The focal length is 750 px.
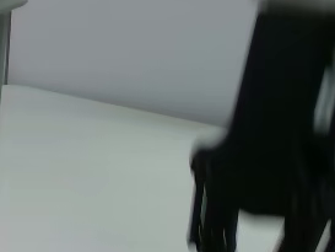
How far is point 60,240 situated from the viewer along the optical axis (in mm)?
533

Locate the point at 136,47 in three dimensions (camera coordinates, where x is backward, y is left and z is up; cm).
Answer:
(-87.0, 3.6, 9.1)

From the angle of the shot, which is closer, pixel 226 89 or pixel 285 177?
pixel 285 177

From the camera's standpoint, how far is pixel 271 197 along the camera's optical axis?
0.317 m

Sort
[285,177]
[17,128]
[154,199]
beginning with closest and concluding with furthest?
[285,177] → [154,199] → [17,128]

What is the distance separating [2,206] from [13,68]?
1.169ft

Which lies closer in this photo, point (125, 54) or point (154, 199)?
point (154, 199)

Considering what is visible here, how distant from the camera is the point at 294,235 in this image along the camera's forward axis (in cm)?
31.6

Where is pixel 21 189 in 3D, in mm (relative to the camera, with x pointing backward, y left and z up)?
(-609, 120, -53)

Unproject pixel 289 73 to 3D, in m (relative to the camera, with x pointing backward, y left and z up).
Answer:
(-0.307, -0.049, 0.021)

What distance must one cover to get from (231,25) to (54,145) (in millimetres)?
256

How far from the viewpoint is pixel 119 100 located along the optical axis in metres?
0.893

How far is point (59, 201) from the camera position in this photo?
595mm

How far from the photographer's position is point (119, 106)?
34.54 inches

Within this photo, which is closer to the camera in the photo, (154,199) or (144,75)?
(154,199)

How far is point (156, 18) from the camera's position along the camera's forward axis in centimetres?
85.6

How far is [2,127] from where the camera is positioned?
0.749m

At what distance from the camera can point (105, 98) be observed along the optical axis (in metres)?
0.895

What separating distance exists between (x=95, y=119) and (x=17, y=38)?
0.156 meters

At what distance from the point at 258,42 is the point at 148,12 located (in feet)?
1.816

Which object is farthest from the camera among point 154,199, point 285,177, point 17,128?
point 17,128

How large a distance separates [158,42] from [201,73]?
61 millimetres

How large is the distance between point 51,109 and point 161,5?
6.74 inches
